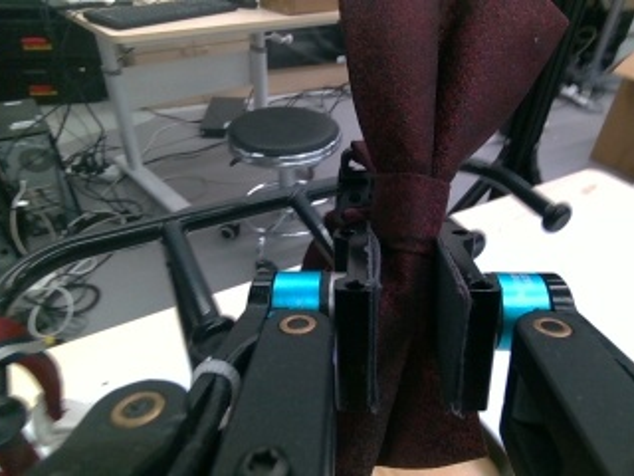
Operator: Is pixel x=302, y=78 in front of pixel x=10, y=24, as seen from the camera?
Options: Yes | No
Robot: No
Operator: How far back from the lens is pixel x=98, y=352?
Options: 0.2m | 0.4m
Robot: 0.4m
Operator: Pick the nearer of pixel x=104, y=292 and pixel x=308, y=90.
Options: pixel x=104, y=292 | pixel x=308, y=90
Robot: pixel x=104, y=292
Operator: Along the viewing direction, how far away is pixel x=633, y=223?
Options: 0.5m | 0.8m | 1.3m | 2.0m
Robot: 0.5m
